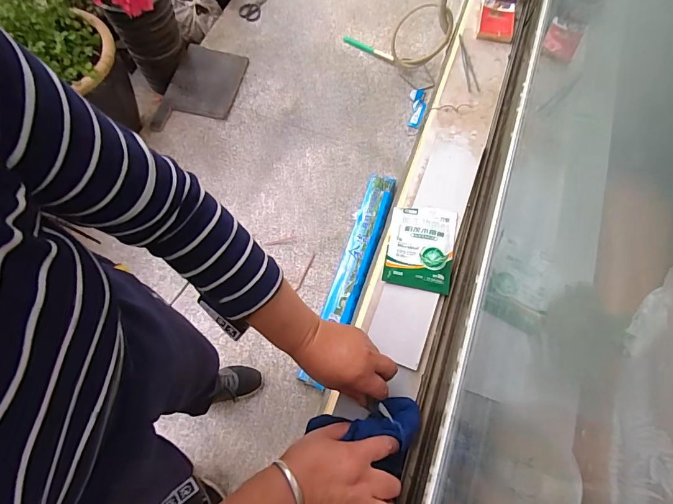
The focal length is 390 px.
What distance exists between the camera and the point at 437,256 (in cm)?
57.8

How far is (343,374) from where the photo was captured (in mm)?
446

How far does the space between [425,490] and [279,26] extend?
1.98 metres

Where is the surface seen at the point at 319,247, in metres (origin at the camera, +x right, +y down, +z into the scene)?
(-0.064, -0.014, 1.438)

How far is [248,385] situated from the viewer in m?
1.22

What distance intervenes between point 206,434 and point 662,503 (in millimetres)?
1121

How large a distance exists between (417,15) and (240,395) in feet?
5.65

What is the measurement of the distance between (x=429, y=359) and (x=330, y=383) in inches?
6.27

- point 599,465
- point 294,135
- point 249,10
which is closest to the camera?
point 599,465

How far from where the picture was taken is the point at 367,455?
0.42 metres

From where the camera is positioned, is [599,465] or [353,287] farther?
[353,287]

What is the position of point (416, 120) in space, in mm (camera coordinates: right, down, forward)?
(338, -557, 1649)

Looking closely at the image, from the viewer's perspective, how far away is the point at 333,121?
5.400 ft

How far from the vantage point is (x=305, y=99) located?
1.68 m

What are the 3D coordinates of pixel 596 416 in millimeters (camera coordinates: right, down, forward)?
(326, 207, 488)

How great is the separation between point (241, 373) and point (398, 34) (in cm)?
167.2

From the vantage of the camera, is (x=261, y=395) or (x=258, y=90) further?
(x=258, y=90)

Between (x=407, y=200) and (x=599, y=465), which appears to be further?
(x=407, y=200)

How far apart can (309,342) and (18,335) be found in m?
0.28

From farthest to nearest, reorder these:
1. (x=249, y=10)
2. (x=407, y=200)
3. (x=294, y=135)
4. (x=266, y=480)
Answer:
(x=249, y=10)
(x=294, y=135)
(x=407, y=200)
(x=266, y=480)

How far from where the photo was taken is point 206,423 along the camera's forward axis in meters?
1.21

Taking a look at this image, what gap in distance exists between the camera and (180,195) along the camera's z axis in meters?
0.37

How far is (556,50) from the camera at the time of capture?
744mm
